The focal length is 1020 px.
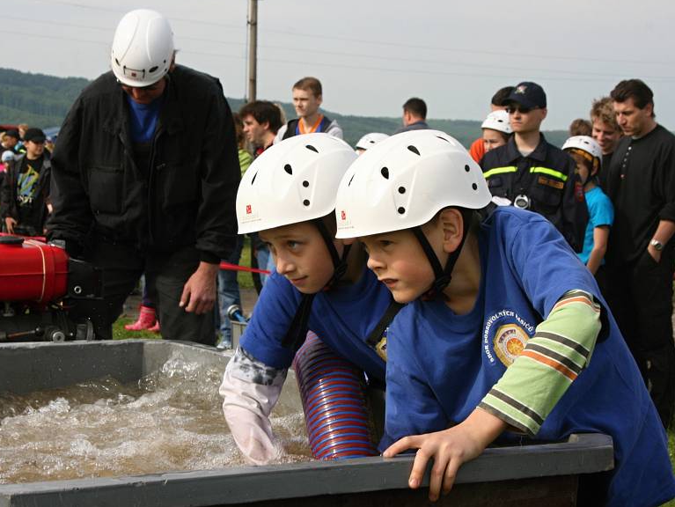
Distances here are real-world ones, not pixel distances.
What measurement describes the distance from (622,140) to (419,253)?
4.70 meters

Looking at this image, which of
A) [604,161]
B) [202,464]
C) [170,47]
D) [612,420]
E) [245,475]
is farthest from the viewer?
[604,161]

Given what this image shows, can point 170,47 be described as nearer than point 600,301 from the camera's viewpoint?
No

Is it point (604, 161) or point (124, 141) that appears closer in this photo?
point (124, 141)

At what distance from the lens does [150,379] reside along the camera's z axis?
480cm

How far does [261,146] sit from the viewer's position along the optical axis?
9.66 meters

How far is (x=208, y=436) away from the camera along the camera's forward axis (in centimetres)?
425

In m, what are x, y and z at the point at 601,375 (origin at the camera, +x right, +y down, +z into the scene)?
(0.72, 0.33, 2.80)

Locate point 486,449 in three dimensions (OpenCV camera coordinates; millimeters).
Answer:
(364, 479, 2499)

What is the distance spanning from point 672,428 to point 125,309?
21.5 feet

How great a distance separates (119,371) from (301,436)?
1.08 metres

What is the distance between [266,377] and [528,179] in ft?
9.82

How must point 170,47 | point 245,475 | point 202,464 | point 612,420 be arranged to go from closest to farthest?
1. point 245,475
2. point 612,420
3. point 202,464
4. point 170,47

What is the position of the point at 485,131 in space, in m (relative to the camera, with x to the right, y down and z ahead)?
(1.07, -0.88, 7.41)

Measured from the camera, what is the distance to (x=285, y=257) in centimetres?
348

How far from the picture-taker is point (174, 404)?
4648 mm

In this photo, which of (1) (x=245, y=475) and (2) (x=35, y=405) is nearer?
(1) (x=245, y=475)

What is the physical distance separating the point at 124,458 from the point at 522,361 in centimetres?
207

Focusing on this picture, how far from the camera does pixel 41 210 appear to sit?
1365 cm

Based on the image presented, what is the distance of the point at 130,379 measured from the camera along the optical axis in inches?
189

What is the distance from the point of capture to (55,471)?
3.92m

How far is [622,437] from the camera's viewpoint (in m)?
2.78

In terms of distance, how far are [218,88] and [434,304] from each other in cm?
303
